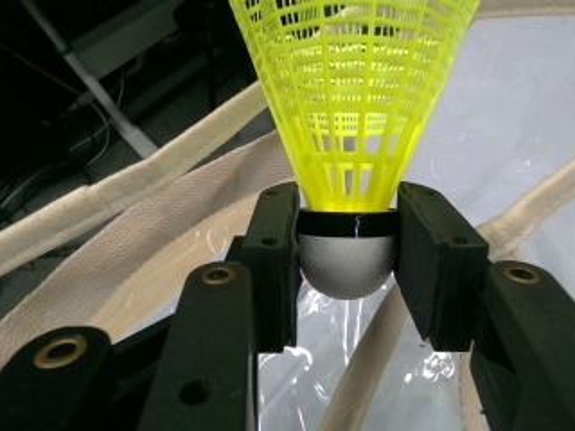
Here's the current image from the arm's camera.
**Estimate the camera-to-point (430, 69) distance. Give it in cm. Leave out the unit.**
8.5

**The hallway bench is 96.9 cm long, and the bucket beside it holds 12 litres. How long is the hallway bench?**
96.9 cm

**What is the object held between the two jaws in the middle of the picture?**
It is a shuttlecock.

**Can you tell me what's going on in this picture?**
A black gripper is holding a bright yellow shuttlecock by its pale base, above clear plastic sheeting with beige fabric edging.

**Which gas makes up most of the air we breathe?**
Nitrogen

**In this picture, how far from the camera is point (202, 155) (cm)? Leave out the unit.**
12.8

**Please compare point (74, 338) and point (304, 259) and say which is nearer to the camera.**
point (74, 338)

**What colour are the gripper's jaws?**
Black

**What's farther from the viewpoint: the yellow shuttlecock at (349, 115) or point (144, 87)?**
point (144, 87)

